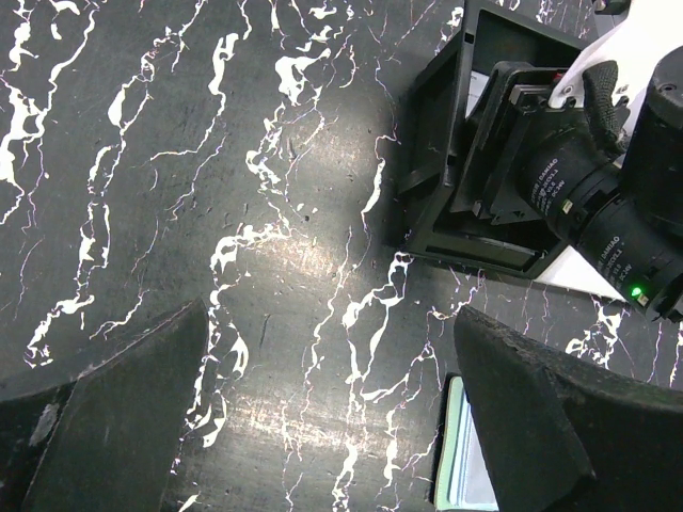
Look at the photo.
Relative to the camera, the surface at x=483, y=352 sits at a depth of 5 inches.
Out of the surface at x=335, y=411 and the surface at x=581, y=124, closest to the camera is the surface at x=581, y=124.
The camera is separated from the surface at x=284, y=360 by 12 inches.
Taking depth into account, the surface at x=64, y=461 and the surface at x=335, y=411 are 10 inches apart.
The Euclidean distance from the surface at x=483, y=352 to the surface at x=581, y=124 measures 7 inches.
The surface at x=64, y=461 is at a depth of 3 inches.
